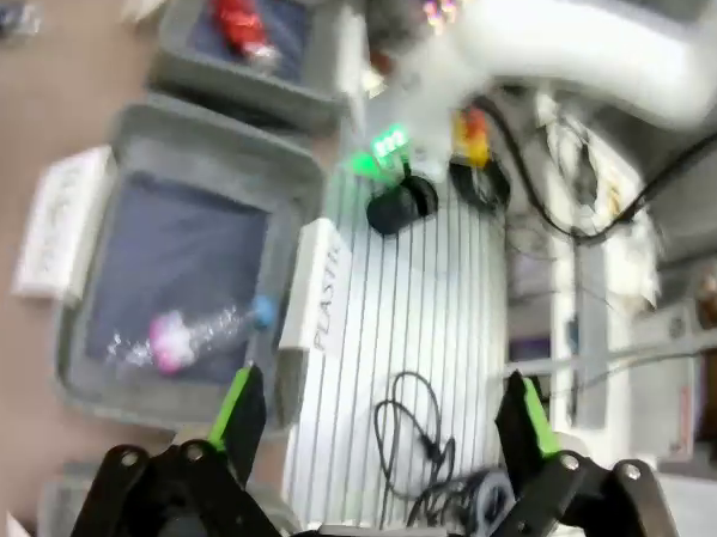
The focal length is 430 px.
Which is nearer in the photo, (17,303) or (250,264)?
(17,303)

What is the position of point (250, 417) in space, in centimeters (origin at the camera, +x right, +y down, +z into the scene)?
(-3.4, 4.7, 12.8)

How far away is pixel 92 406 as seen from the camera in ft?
1.043

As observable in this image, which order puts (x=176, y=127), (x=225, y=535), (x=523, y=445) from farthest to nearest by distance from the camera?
(x=176, y=127)
(x=523, y=445)
(x=225, y=535)

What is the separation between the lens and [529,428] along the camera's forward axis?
11.1 cm

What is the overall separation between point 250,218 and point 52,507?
368mm

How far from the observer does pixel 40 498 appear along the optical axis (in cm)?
28.8

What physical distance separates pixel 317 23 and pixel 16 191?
52.5 cm

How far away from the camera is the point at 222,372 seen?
41.4cm

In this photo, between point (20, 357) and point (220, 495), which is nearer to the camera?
point (220, 495)

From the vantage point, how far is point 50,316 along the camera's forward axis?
357 mm

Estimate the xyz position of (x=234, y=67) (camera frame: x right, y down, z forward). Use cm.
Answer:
(-14.4, -23.5, 45.2)

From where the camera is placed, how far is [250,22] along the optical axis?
1.891 feet

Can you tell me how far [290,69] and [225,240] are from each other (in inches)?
12.23

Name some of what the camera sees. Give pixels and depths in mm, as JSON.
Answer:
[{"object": "red can", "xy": [237, 13], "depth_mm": 566}]

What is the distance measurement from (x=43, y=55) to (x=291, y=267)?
1.494ft

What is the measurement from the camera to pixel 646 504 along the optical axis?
72 millimetres

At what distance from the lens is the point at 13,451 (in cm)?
29.1
